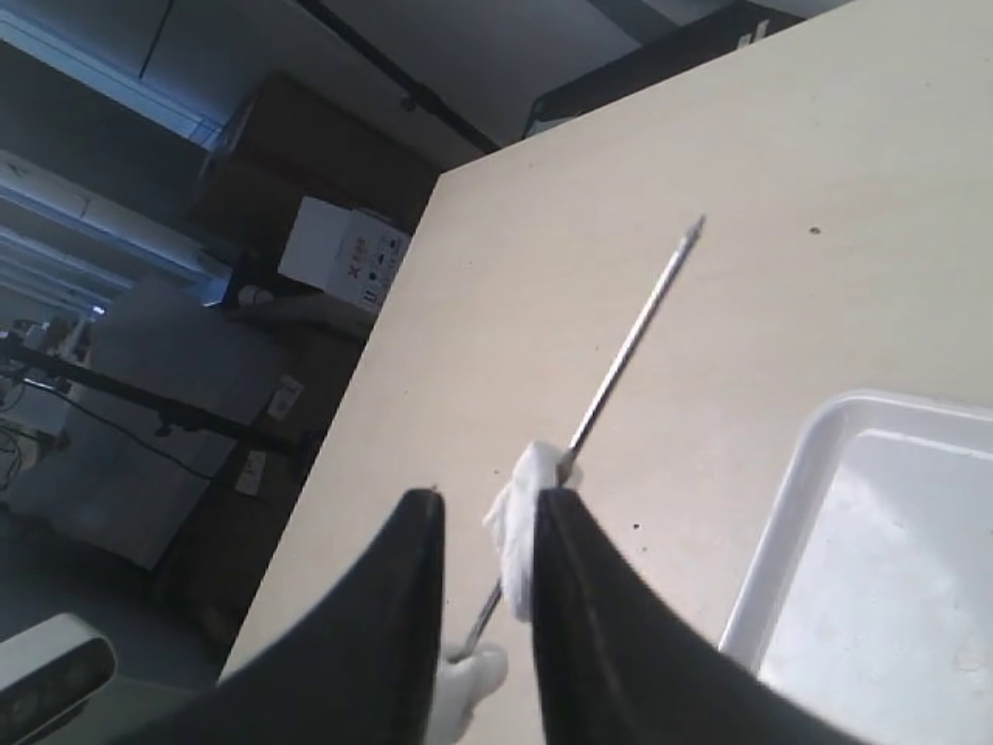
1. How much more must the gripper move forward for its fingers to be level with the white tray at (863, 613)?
That'd be 17.0 centimetres.
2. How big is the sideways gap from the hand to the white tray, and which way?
That's 16.3 centimetres to the right.
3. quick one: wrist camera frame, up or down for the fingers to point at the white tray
I'd say down.
